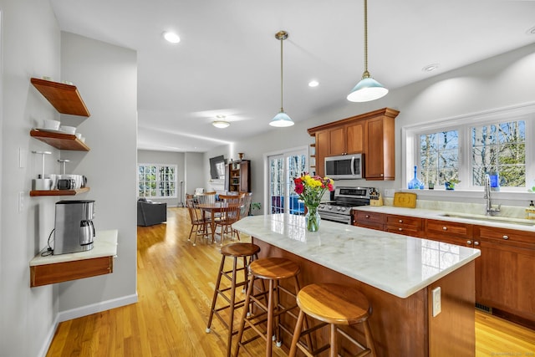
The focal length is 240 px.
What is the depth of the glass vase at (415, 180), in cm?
337.4
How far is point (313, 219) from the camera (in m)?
1.900
